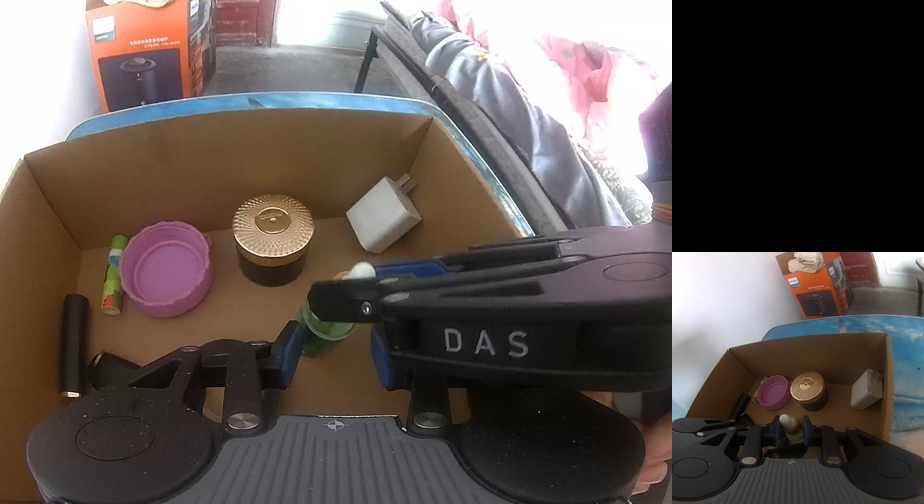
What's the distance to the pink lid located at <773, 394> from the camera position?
Approximately 290 mm.
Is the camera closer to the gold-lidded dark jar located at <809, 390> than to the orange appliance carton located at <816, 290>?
Yes.
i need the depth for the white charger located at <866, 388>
Approximately 175 mm.
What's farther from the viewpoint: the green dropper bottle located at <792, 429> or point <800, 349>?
Point <800, 349>.
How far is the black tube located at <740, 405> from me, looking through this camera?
Approximately 309 mm.
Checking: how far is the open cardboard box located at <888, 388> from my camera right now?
Approximately 107 mm.
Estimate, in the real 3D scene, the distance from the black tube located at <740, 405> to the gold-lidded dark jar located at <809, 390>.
Approximately 177 mm.
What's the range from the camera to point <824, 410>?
Approximately 238 mm.
